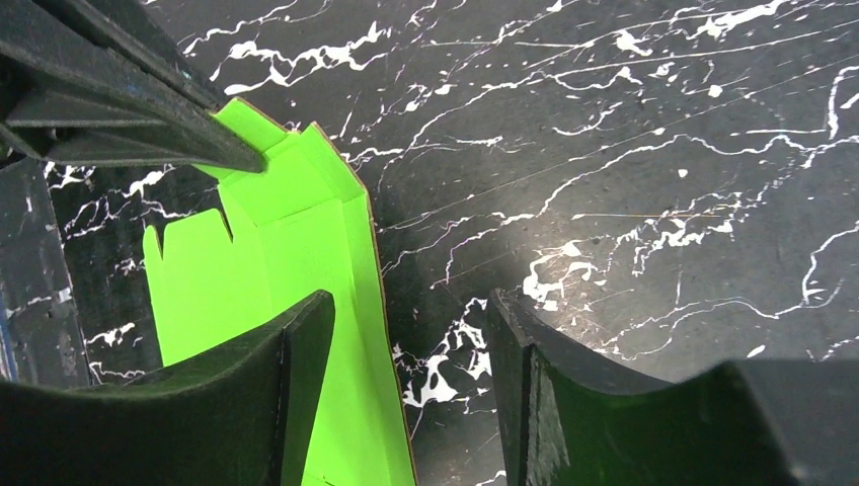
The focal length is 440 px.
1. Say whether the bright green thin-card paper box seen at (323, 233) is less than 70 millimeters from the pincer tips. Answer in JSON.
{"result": true}
